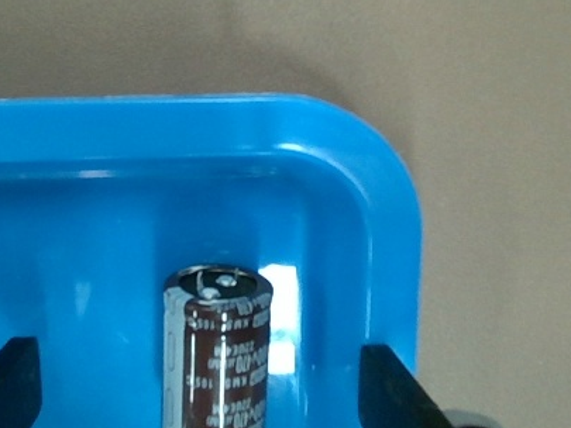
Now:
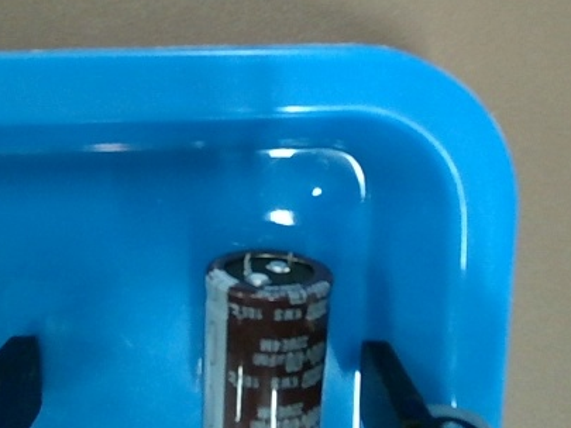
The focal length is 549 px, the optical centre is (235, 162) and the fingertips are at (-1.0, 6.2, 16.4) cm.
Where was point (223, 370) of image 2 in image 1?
[181, 375]
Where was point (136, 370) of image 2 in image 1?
[104, 371]
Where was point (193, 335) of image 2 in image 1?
[156, 338]
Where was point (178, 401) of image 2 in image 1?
[143, 399]
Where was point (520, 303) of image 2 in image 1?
[442, 306]
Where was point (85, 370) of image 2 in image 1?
[64, 369]
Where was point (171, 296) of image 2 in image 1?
[137, 304]
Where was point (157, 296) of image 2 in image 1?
[124, 304]
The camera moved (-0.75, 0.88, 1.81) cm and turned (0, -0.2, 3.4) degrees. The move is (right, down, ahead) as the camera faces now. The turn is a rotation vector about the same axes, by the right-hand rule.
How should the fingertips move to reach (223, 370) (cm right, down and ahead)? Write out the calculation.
Same point in image 1: (181, 375)
Lens distortion: small
Corrected for the turn = (181, 375) rotated by (0, 0.2, -3.4) degrees = (196, 378)
Disparity in x = 196 - 223 = -27 px
Pixels from centre = 196 - 235 = -39 px
Depth = (focal length * move right - pixels from centre * move ahead) / disparity = (549 * (-0.75) - (-39) * 1.81) / (-27) = (-411.75 - (-70.59)) / (-27) = -341.16 / (-27) = 12.6 cm
Right of the camera = (x - centre x) * depth / focal length = (223 - 235) * 12.6 / 549 = -0.3 cm
Down from the camera = (y - centre y) * depth / focal length = (370 - 162) * 12.6 / 549 = 4.8 cm
Offset = (right, down, depth) - fingertips = (-0.3, 4.8, 12.6) - (-1.0, 6.2, 16.4) = (0.7, -1.4, -3.8) cm
Between the fingers? maybe
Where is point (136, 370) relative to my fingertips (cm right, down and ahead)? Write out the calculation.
Same point in image 1: (104, 371)
Lens distortion: small, but the shift is too small to rely on once the turn is undone
Depth by eye ~ 14.9 cm
Right of the camera = (x - centre x) * depth / focal length = (136 - 235) * 14.9 / 549 = -2.7 cm
Down from the camera = (y - centre y) * depth / focal length = (370 - 162) * 14.9 / 549 = 5.6 cm
Offset = (right, down, depth) - fingertips = (-2.7, 5.6, 14.9) - (-1.0, 6.2, 16.4) = (-1.7, -0.6, -1.5) cm
Between the fingers? yes
